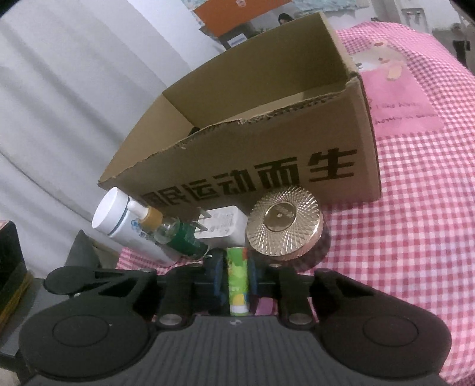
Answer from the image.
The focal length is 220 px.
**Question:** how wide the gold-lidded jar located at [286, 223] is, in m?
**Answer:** 0.056 meters, roughly.

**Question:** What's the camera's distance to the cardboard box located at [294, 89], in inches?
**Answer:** Its depth is about 11.5 inches.

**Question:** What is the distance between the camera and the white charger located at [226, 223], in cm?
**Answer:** 17.4 centimeters from the camera.

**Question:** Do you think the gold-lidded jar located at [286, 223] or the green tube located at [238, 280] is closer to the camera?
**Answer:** That would be the green tube.

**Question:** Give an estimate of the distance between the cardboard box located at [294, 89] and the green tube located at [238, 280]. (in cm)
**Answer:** My estimate is 28.9 centimeters.

